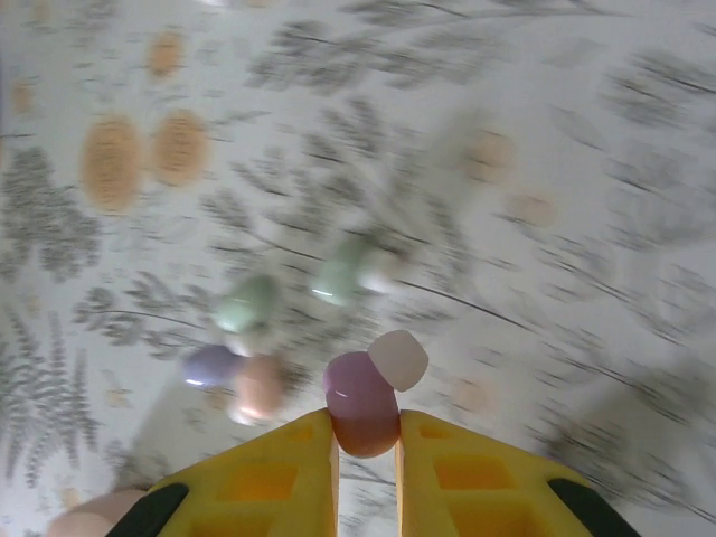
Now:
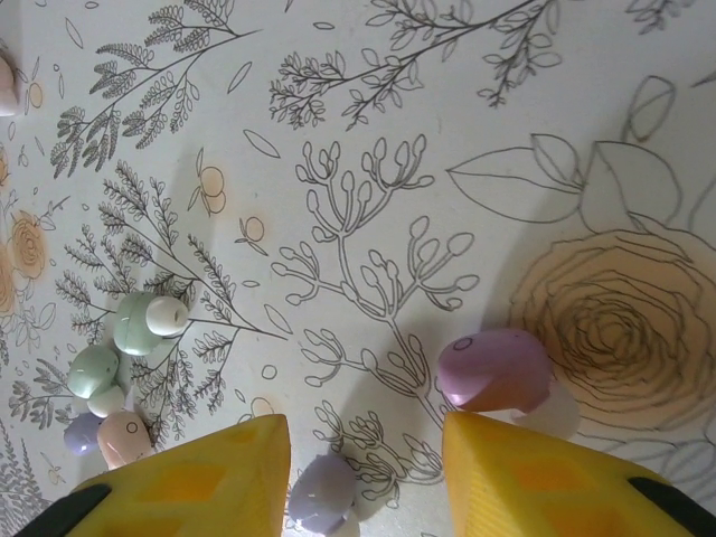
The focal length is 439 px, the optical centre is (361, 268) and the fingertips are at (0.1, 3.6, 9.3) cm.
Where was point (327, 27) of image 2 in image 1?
out of view
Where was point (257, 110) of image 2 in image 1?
[591, 94]
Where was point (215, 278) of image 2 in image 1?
[452, 246]
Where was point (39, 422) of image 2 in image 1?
[117, 338]
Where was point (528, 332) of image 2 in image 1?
out of view
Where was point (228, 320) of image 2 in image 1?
[454, 293]
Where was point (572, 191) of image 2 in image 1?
out of view
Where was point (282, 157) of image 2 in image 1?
[605, 150]
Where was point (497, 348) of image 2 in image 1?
out of view
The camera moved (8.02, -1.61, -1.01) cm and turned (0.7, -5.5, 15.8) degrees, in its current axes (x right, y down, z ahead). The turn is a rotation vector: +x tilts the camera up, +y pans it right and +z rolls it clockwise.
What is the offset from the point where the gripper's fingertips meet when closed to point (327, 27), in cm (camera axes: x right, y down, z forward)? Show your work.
In image 1: out of view, so can't triangulate
Depth by eye ≈ 10.0 cm
Right of the camera = (x - centre x) × depth / focal length = (327 - 361) × 10.0 / 439 = -0.8 cm
Down from the camera = (y - centre y) × depth / focal length = (27 - 268) × 10.0 / 439 = -5.5 cm
Offset = (right, down, depth) - fingertips = (-0.8, -5.5, 10.0) - (0.1, 3.6, 9.3) = (-0.9, -9.1, 0.7) cm
Between the fingers? no
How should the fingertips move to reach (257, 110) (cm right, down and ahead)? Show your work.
In image 1: (591, 94)
Lens distortion: small
With the camera's turn undone = (591, 94) rotated by (-0.7, 5.5, -15.8) degrees = (586, 27)
Parallax in x = 586 - 257 = 329 px
Pixels from centre = 586 - 361 = 225 px
Depth = (focal length × move right - pixels from centre × move ahead) / parallax = (439 × 8.02 - 225 × (-1.01)) / 329 = (3520.78 - (-227.25)) / 329 = 3748.03 / 329 = 11.4 cm
Right of the camera = (x - centre x) × depth / focal length = (257 - 361) × 11.4 / 439 = -2.7 cm
Down from the camera = (y - centre y) × depth / focal length = (110 - 268) × 11.4 / 439 = -4.1 cm
Offset = (right, down, depth) - fingertips = (-2.7, -4.1, 11.4) - (0.1, 3.6, 9.3) = (-2.8, -7.7, 2.1) cm
Between the fingers? no
